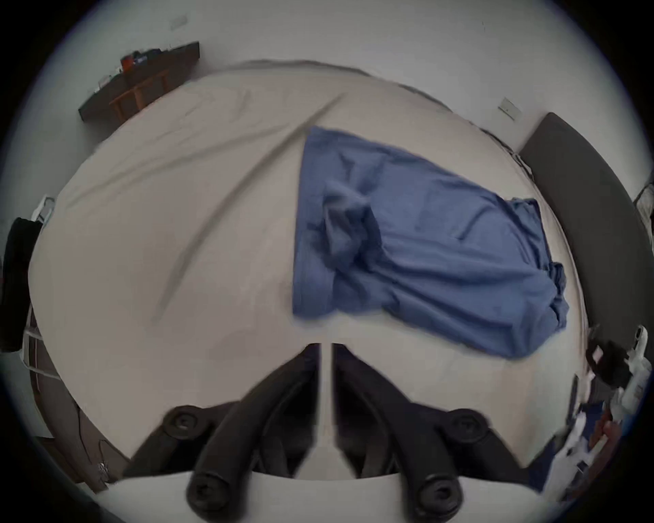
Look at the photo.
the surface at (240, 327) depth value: 14 centimeters
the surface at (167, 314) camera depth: 13 centimeters
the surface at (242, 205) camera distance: 19 centimeters
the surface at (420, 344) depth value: 16 centimeters
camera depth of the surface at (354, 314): 16 centimeters
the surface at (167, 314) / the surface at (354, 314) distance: 17 centimeters
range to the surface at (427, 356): 15 centimeters
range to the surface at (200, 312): 14 centimeters
